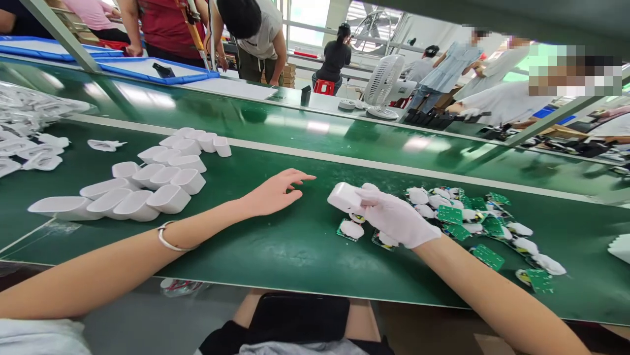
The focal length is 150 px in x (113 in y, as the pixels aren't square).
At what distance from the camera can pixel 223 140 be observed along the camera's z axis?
0.359 meters

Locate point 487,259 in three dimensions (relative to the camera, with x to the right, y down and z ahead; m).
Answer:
(0.297, 0.184, 0.266)

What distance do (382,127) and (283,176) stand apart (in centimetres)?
81.9

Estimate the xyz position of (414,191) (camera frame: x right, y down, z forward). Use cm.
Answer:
(22.4, 4.1, 35.2)

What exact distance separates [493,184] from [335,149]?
494 millimetres

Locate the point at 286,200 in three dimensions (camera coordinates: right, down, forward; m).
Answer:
(-0.045, 0.045, 0.241)

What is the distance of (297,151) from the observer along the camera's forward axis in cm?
41.8

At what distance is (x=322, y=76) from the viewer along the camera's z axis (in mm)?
2443

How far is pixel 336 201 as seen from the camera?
22.3 cm

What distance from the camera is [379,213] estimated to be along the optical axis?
0.787 feet

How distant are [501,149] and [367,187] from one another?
104.7 centimetres

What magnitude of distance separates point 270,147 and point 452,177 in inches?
21.37

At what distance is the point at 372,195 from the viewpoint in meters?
0.228

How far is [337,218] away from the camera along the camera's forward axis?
298 mm

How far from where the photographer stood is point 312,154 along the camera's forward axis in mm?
427

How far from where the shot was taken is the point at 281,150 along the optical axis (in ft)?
1.344

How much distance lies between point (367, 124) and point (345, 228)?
2.627 ft
